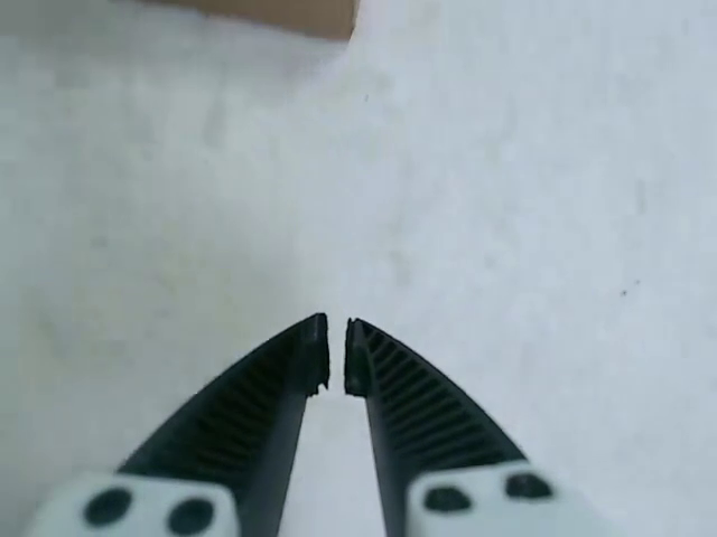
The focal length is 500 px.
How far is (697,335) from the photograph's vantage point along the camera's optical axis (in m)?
0.166

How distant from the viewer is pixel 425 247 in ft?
0.533

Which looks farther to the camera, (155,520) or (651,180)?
(651,180)

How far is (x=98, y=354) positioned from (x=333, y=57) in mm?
122

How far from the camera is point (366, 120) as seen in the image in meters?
0.166

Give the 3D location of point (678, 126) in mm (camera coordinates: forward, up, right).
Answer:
(169, 48, 103)

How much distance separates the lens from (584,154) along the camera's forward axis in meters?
0.167

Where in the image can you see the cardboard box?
(279, 15)

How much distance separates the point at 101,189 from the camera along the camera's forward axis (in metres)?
0.163

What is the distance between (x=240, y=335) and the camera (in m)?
0.159

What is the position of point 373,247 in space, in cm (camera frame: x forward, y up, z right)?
(16.2, 0.7, 0.1)

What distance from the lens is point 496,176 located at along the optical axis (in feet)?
0.545

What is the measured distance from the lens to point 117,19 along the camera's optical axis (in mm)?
167

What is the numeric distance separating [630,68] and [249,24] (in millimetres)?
128

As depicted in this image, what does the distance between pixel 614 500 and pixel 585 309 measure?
62 millimetres

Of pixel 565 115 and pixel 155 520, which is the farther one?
pixel 565 115

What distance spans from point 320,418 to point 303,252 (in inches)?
2.08
